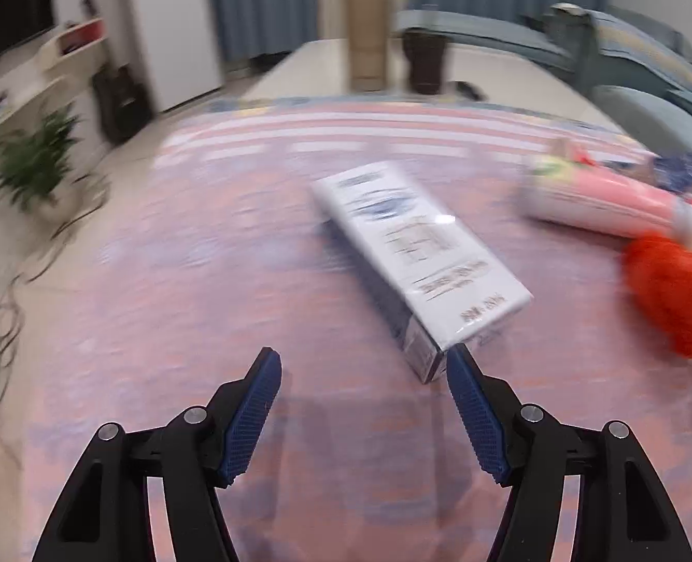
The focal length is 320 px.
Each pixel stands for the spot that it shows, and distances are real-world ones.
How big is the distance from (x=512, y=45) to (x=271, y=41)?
5.250 ft

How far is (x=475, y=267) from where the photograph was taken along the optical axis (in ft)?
0.479

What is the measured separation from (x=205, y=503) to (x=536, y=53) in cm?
137.3

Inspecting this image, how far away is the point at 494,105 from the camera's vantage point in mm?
377

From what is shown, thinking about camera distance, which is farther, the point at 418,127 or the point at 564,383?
the point at 418,127

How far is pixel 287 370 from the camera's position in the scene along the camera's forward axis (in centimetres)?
15.8

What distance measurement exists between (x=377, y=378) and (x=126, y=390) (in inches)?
5.87

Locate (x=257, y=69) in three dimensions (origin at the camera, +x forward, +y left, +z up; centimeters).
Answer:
(186.4, 65.8, 150.0)

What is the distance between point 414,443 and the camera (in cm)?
13.0

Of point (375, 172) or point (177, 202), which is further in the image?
point (177, 202)

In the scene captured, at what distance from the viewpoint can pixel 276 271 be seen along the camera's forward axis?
200 mm

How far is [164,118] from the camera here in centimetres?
159.9

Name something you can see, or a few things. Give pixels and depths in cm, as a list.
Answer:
- white milk carton (418,252): 15.4 cm
- pink tablecloth (208,250): 21.6 cm

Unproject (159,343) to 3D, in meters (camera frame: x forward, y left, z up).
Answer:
(0.170, 0.115, -0.039)

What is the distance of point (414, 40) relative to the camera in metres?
0.347

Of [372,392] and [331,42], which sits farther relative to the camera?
[331,42]

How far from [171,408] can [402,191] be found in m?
0.182

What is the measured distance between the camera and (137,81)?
1403 millimetres
